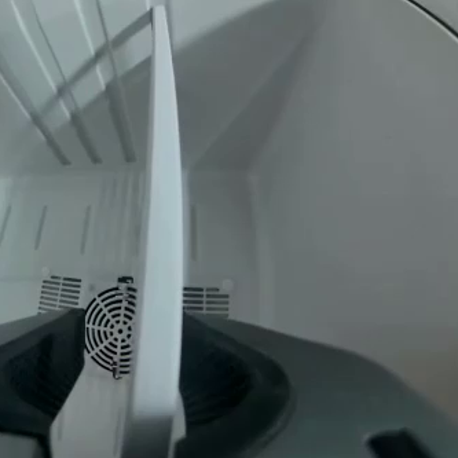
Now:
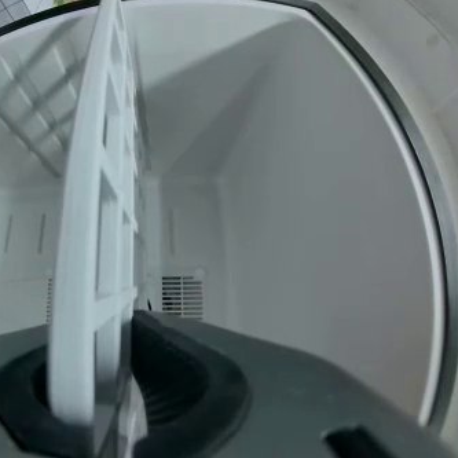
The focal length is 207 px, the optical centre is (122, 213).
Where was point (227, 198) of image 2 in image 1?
[290, 184]
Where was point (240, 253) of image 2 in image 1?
[308, 252]
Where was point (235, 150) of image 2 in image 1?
[303, 124]
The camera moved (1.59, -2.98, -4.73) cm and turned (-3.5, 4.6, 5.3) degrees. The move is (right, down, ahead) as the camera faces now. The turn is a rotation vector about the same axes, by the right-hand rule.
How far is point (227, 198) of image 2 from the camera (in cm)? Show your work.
In image 1: (290, 184)
Lens distortion: too large to triangulate
Depth ≈ 19.9 cm
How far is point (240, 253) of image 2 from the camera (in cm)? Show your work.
In image 1: (308, 252)
Lens distortion: too large to triangulate
Depth ≈ 18.0 cm
